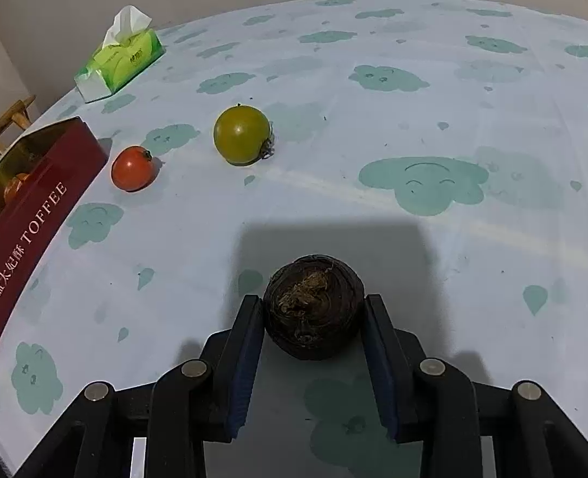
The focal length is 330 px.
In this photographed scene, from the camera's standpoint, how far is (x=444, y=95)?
0.205 meters

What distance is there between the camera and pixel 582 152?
0.468 feet

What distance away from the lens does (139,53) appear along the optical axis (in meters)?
0.423

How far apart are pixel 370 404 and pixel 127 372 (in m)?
0.111

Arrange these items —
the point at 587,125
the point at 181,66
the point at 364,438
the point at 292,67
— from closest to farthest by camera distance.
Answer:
the point at 364,438 < the point at 587,125 < the point at 292,67 < the point at 181,66

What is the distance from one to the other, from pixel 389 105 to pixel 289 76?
0.110 metres

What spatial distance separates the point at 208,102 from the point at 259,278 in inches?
8.13

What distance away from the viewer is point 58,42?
4.048 feet

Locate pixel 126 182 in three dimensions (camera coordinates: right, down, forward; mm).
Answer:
(-120, -38, 213)

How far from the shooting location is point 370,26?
32.5 centimetres

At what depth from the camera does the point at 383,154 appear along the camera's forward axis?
0.182 meters

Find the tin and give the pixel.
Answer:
(23, 231)

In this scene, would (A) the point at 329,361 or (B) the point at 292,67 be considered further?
(B) the point at 292,67

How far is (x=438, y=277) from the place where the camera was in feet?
0.424

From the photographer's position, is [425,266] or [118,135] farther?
[118,135]

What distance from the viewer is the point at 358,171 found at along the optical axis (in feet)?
0.585

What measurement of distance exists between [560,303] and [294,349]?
0.110 metres

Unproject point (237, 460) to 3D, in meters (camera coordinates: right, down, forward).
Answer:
(-0.022, 0.083, 0.104)

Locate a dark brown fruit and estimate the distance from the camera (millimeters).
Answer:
[312, 305], 109 millimeters
